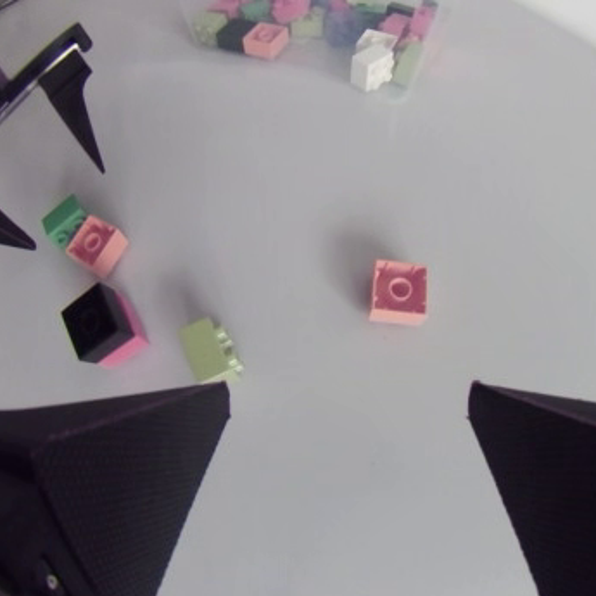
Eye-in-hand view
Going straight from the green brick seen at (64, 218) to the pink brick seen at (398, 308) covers 22.9 centimetres.
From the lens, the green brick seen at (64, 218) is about 21.2 centimetres away.
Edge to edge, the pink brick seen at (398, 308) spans 3.1 centimetres.
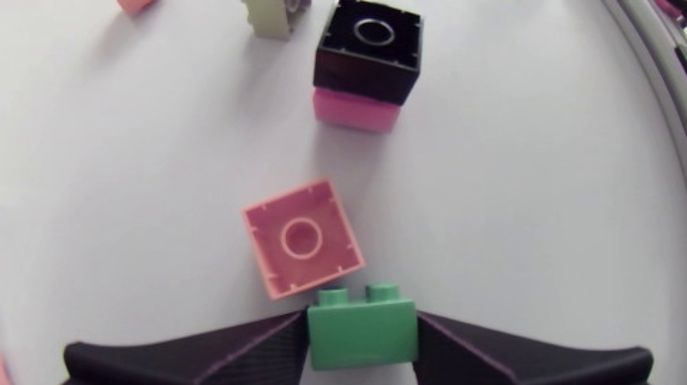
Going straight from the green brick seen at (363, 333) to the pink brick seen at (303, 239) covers 3.7 centimetres.
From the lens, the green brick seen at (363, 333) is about 8.9 centimetres away.
